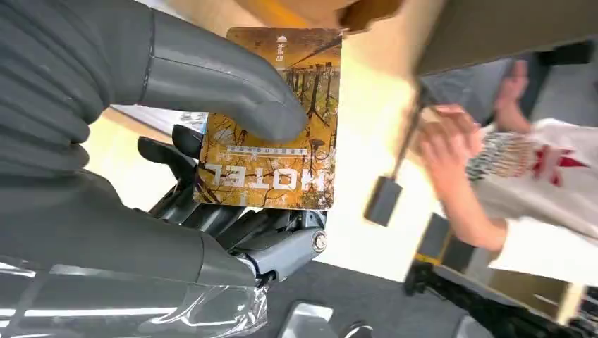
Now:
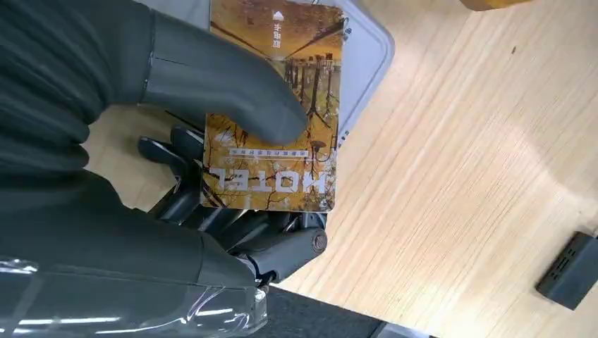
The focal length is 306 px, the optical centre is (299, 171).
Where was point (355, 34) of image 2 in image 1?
hidden
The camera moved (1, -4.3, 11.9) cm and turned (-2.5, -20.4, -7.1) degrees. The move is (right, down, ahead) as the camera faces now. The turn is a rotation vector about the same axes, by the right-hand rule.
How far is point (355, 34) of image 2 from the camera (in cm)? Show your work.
Match in image 1: hidden, so can't triangulate
Depth by eye ≈ 14.8 cm
